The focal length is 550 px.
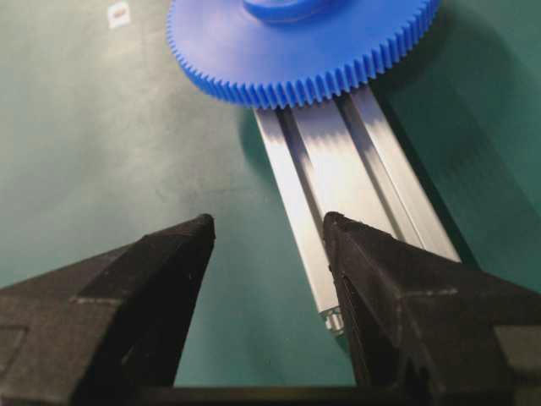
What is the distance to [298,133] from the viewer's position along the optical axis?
0.290m

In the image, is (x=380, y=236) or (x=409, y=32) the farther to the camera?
(x=409, y=32)

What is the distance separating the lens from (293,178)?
0.867 ft

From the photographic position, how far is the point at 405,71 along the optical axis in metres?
0.313

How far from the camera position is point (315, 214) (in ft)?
0.838

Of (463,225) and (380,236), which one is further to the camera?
(463,225)

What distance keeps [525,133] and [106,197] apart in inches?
9.18

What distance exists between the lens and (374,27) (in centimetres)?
26.2

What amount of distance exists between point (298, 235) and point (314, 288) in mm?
29

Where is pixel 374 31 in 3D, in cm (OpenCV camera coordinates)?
(5.1, -8.5, 26.0)

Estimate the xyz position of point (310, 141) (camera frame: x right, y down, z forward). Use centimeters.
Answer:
(2.2, -3.5, 27.4)

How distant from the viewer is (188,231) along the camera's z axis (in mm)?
134

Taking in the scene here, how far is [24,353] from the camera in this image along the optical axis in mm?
79

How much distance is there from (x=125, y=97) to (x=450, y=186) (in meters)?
0.226

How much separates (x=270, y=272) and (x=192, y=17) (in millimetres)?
151

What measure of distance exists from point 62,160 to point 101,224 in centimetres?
7.0

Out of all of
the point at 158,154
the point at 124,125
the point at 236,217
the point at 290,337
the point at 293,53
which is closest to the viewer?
the point at 290,337

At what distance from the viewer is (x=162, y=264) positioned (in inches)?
4.37

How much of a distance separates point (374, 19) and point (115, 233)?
0.180 metres

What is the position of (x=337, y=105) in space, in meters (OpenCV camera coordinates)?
(0.038, -0.058, 0.296)

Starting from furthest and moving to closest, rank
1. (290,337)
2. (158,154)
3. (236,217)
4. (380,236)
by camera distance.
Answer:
1. (158,154)
2. (236,217)
3. (290,337)
4. (380,236)

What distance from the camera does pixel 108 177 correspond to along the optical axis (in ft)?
1.110

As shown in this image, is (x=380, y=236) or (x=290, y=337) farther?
(x=290, y=337)
